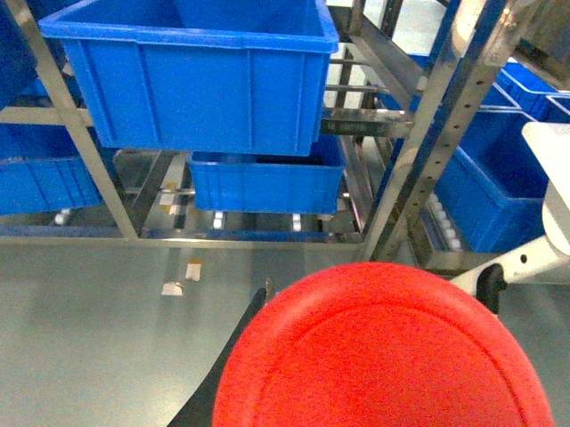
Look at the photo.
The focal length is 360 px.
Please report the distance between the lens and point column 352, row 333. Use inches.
Looks like 3.5 in.
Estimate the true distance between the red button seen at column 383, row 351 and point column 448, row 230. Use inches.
About 38.2 in apart.
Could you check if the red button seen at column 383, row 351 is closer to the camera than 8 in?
yep
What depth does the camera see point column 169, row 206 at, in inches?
Close to 55.0 in.
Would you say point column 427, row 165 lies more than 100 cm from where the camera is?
nope
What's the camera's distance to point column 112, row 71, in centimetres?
The camera is 45.7 cm from point column 112, row 71.
